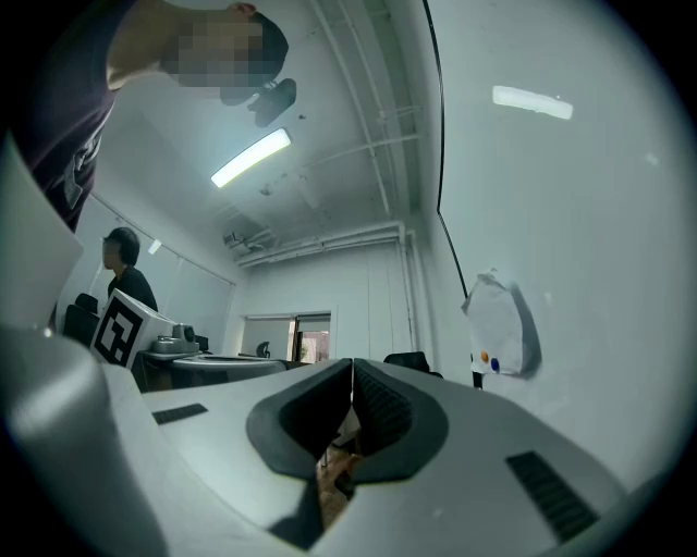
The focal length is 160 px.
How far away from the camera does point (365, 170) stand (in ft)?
7.30

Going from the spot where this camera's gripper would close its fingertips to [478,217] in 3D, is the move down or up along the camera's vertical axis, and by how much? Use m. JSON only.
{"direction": "up", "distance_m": 0.200}

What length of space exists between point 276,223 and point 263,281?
1.24 metres

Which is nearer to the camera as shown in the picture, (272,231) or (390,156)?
(390,156)

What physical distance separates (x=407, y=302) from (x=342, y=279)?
1.08 metres

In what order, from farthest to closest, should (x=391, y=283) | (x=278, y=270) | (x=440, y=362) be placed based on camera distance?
(x=278, y=270) → (x=391, y=283) → (x=440, y=362)

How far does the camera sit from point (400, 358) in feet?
3.80

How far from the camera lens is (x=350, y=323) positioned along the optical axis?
7.488 feet

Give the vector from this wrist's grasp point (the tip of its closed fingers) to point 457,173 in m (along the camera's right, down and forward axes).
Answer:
(0.301, -0.347, 0.257)

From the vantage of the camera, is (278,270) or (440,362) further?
(278,270)

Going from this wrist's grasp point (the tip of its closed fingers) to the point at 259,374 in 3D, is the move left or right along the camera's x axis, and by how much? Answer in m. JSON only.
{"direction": "left", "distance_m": 0.077}

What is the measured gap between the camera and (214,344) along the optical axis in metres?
2.50

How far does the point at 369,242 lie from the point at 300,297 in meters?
1.50

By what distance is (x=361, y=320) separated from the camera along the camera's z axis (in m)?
2.25

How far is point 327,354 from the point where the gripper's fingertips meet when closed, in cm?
252.8

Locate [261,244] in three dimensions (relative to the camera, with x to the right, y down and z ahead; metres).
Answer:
(-1.853, -0.715, 3.088)

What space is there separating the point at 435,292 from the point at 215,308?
152.69 inches

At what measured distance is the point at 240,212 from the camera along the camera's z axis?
8.907ft

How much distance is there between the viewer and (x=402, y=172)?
2017 millimetres

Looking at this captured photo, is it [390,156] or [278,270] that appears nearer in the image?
[390,156]

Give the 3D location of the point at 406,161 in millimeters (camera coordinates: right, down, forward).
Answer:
(778, -1674, 1979)

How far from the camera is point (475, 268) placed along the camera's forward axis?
1.277ft

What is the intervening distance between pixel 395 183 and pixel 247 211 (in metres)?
2.75

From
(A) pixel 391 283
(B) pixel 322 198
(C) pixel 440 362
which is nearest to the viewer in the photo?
(C) pixel 440 362

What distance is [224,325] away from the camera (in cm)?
277.3

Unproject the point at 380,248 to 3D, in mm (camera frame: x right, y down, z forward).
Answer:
(466, -495, 2622)

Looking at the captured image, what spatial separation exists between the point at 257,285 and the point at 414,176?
11.796 feet
